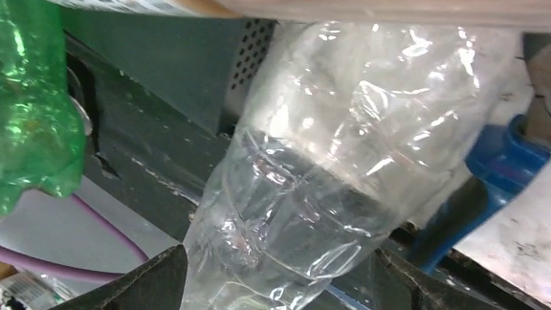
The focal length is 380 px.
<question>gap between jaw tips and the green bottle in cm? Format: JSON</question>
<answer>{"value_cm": 11.0}</answer>
